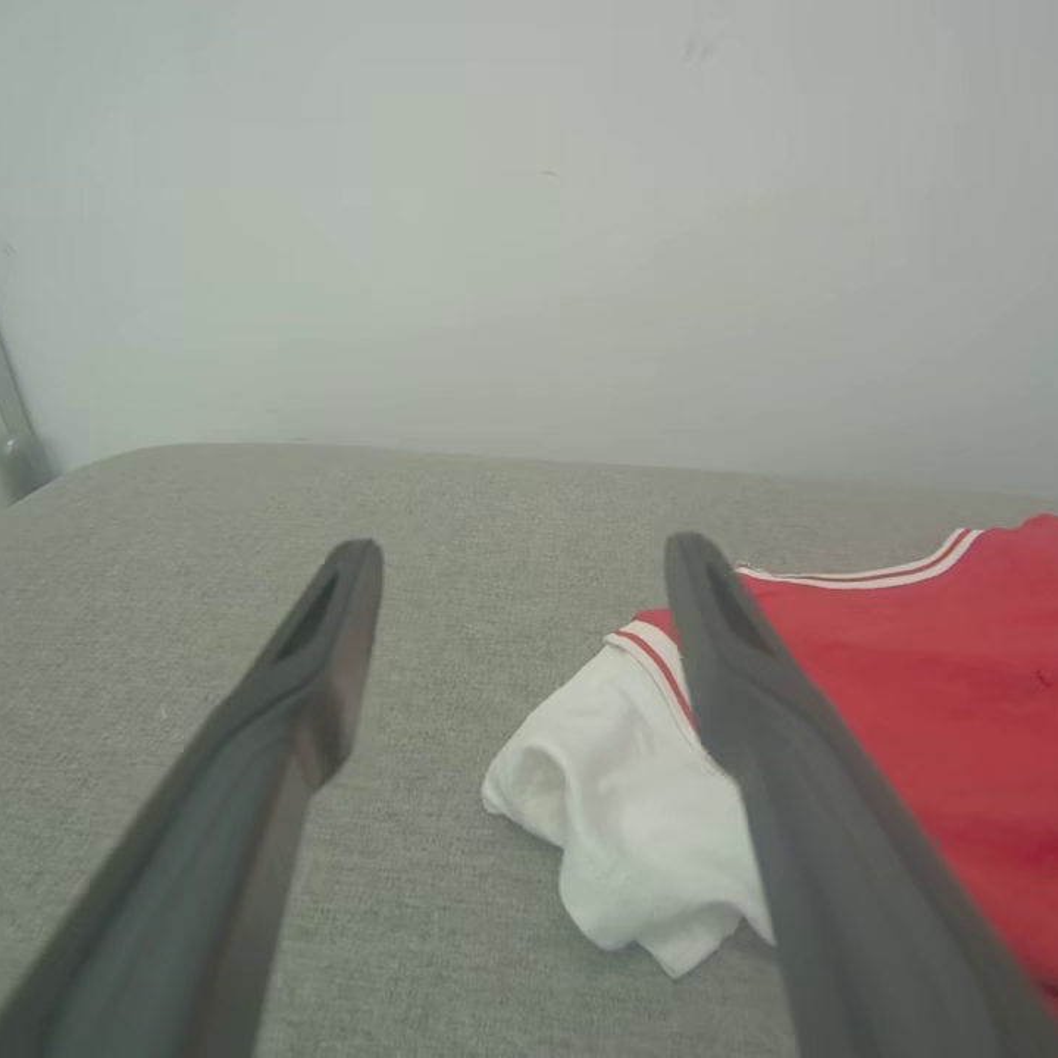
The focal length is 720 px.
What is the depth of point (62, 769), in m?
0.245
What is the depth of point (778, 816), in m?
0.067
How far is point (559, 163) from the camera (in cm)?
56.6
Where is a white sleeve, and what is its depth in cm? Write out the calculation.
Position in the image: (601, 781)
Endpoints: (540, 704), (722, 939)
Apparent size = √((722 - 540)² + (939 - 704)²) = 297 px
Physical size ≈ 8.7 cm
Depth = focal length · physical size / apparent size = 720 · 8.7 / 297 = 21.1 cm
